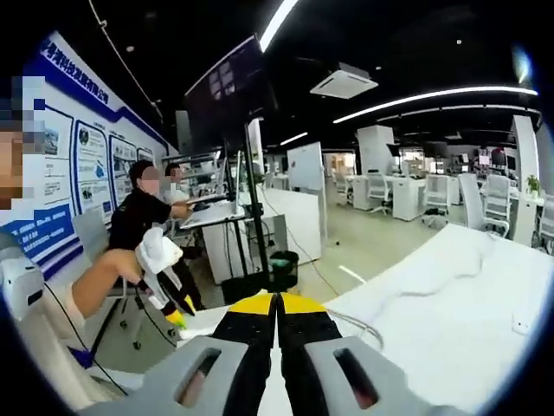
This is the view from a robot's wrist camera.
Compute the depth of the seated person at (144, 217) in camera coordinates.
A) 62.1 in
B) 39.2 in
B
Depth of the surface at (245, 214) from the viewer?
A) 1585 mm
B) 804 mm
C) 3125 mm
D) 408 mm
B
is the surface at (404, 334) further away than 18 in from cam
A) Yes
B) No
B
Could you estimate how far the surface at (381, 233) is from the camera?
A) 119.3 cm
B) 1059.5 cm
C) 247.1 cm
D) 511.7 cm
C
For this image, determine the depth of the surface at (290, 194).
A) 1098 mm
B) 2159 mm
B
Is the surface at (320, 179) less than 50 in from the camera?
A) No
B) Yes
A
